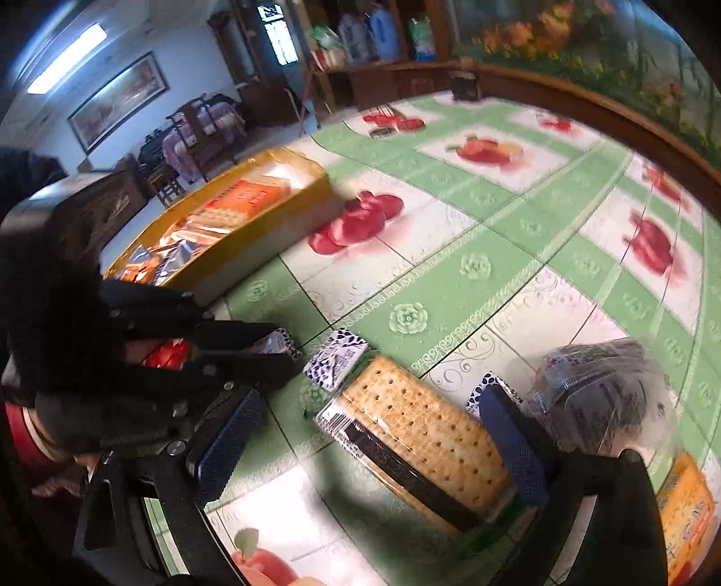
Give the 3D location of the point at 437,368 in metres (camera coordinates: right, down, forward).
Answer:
(0.036, 0.030, 0.140)

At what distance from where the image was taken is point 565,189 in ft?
0.650

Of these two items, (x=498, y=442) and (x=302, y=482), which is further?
(x=302, y=482)

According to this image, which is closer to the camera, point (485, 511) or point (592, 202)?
point (485, 511)

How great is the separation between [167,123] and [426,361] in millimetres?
5091

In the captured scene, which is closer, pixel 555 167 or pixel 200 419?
pixel 200 419

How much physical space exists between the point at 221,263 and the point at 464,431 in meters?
0.194

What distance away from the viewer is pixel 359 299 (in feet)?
0.577

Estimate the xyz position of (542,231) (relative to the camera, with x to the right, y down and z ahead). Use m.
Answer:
(0.133, -0.060, 0.175)

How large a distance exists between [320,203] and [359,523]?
0.217 m

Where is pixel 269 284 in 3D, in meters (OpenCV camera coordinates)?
(-0.075, -0.020, 0.203)

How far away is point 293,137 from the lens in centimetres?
258.6

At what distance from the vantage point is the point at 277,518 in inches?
4.31

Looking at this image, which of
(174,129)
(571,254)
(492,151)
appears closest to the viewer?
(571,254)

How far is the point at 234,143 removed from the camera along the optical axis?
8.852ft

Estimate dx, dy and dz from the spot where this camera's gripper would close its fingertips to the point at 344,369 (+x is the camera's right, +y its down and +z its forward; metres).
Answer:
(-0.012, -0.007, 0.006)

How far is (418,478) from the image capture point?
0.328 feet

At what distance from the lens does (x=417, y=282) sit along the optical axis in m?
0.173

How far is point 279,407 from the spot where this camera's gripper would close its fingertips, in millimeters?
57

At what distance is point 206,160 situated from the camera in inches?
96.86

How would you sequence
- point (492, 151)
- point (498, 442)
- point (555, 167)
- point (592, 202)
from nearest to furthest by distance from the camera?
point (498, 442), point (592, 202), point (555, 167), point (492, 151)

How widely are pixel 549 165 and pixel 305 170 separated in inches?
10.15

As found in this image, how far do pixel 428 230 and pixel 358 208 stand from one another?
2.75 inches

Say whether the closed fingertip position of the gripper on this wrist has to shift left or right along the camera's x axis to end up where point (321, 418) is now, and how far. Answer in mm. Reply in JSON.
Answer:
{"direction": "left", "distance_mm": 23}

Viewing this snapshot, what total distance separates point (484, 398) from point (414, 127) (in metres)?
0.364

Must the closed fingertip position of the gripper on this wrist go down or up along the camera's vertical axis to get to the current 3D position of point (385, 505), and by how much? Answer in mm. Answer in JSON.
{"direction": "down", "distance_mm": 54}

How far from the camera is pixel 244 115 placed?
9.893ft
